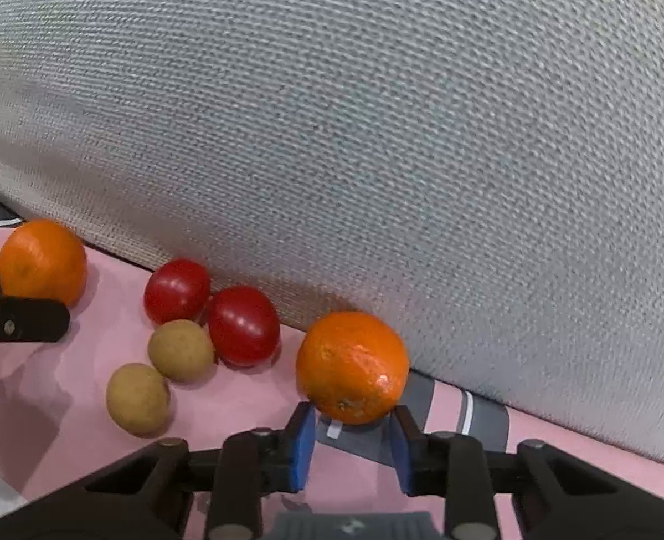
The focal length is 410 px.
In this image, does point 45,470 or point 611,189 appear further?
point 45,470

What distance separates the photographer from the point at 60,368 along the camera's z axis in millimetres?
151

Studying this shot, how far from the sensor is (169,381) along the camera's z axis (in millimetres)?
155

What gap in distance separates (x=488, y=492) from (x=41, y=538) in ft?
0.261

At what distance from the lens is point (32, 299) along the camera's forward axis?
0.134 metres

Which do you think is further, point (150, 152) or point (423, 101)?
point (150, 152)

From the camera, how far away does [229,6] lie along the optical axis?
0.319 feet

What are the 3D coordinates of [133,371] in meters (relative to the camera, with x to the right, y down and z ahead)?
(-0.073, 0.035, 0.136)

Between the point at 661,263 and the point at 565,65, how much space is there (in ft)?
0.223

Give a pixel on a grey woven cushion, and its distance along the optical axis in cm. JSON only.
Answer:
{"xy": [416, 138], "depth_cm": 10.7}

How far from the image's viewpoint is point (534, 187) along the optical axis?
10.3cm

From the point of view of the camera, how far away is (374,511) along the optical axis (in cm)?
13.6

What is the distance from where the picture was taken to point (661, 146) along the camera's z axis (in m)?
0.081

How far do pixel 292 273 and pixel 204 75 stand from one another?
0.255 feet

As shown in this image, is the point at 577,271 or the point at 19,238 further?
the point at 19,238

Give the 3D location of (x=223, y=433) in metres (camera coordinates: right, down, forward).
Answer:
(-0.042, 0.061, 0.146)

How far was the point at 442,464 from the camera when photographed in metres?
0.089

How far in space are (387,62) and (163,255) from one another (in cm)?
12.6
